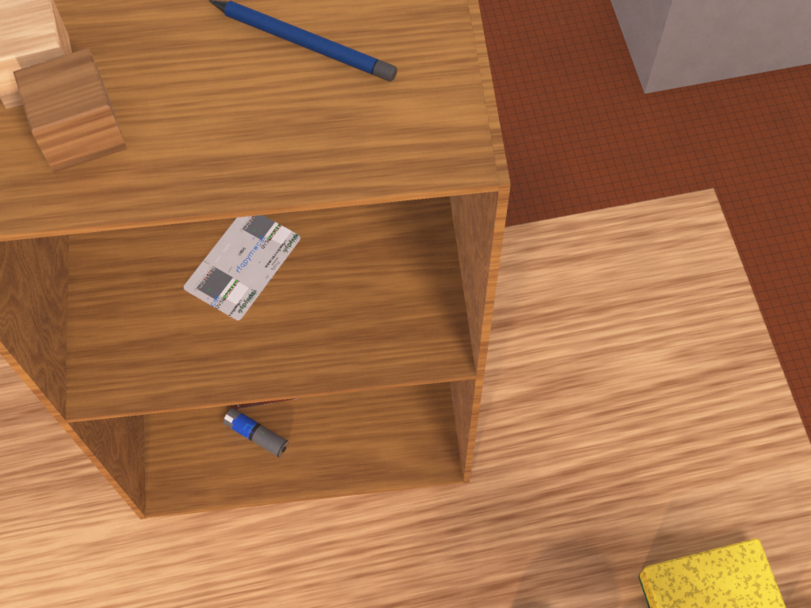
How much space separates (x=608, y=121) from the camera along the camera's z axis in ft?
7.06

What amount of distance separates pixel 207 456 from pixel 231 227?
11.61 inches

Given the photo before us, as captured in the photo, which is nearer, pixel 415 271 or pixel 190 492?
pixel 415 271

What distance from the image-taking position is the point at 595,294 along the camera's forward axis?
1182 mm

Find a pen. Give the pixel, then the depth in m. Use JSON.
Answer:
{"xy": [307, 39], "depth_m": 0.636}

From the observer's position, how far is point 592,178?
6.879 feet

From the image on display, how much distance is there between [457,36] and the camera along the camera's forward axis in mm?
647

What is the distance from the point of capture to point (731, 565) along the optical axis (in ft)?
3.37

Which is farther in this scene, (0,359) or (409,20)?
(0,359)

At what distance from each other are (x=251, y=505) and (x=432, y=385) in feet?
0.69

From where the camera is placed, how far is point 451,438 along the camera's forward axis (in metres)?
1.11

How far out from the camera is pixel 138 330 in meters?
0.87

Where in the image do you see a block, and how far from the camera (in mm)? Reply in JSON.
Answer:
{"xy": [69, 110], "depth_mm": 578}

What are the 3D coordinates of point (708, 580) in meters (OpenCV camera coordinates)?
(0.271, 0.248, 1.021)

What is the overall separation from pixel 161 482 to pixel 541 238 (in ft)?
1.52

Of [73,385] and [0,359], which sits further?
[0,359]

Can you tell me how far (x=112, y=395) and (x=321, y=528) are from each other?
1.012 ft

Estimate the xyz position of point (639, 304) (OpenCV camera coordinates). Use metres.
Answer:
(0.242, 0.000, 1.177)

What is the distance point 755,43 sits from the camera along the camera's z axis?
6.889ft
